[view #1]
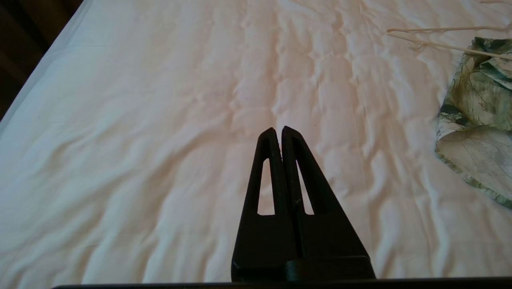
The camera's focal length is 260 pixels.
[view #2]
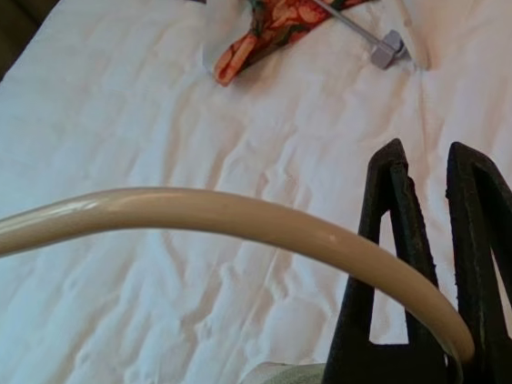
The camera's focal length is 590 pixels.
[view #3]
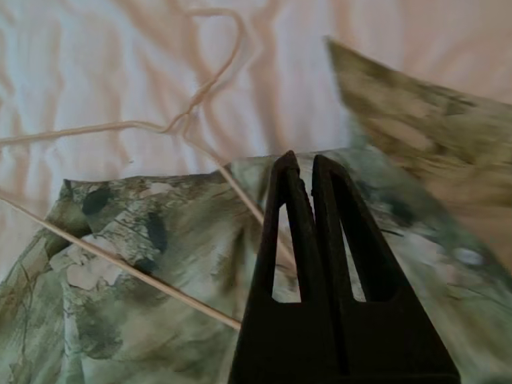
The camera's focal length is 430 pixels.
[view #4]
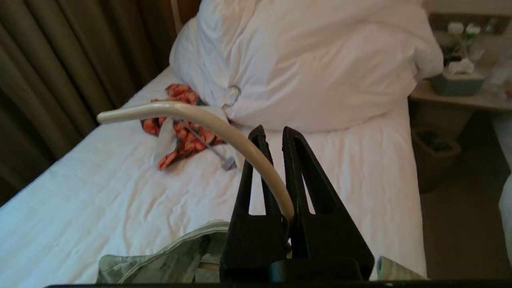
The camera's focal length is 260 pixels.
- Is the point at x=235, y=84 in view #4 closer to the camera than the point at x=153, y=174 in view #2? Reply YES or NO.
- NO.
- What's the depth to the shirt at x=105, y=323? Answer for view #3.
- 311 mm.
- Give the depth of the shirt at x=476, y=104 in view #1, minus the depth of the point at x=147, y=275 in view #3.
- 70 mm.
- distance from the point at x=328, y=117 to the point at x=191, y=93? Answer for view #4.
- 569 mm.
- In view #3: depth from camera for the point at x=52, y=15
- 412 mm.
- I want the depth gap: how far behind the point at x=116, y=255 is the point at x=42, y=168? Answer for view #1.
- 46 mm.
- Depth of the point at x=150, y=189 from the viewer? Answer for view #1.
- 318 mm.
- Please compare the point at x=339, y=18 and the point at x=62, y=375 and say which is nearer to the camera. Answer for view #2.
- The point at x=62, y=375.
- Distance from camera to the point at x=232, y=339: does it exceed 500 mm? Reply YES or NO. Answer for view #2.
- YES.
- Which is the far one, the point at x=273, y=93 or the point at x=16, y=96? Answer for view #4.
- The point at x=16, y=96.
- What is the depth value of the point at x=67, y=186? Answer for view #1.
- 314 mm.
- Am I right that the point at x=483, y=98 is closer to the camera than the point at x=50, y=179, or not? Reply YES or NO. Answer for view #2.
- YES.
